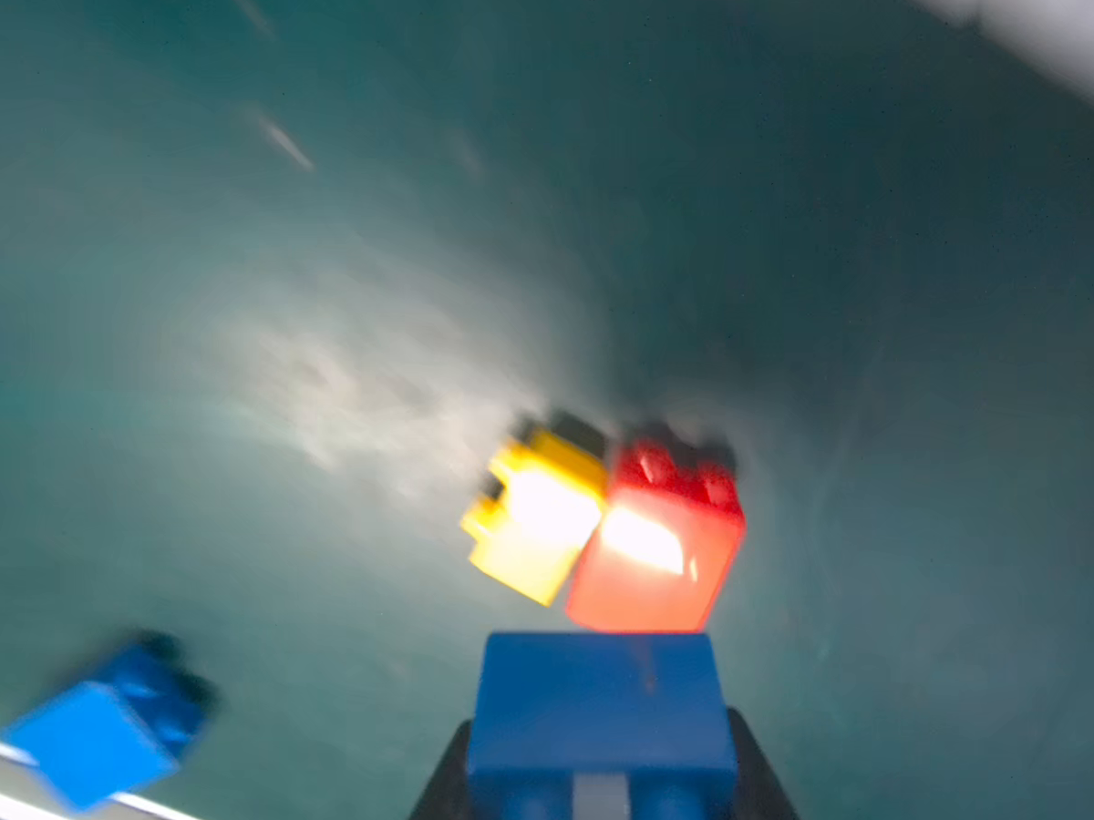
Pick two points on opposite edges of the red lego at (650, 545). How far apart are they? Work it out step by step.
Actual size ≈ 3.3 cm
Edges: (600, 526), (726, 574)
Size in pixels = √((726 - 600)² + (574 - 526)²) = 135 px
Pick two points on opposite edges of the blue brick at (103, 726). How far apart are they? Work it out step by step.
Actual size ≈ 3.3 cm
Edges: (75, 685), (143, 785)
Size in pixels = √((143 - 75)² + (785 - 685)²) = 121 px
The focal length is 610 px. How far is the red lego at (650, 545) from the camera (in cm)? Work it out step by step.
Depth = focal length · actual size / size in pixels = 610 · 3.3 / 135 = 14.9 cm
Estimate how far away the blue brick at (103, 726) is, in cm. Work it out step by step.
Depth = focal length · actual size / size in pixels = 610 · 3.3 / 121 = 16.6 cm
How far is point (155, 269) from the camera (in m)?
0.15
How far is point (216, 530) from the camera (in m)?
0.17
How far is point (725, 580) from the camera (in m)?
0.17
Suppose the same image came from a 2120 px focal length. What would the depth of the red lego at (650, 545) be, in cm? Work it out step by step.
Depth = focal length · actual size / size in pixels = 2120 · 3.3 / 135 = 51.8 cm
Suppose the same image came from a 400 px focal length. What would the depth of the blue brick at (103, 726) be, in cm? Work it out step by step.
Depth = focal length · actual size / size in pixels = 400 · 3.3 / 121 = 10.9 cm
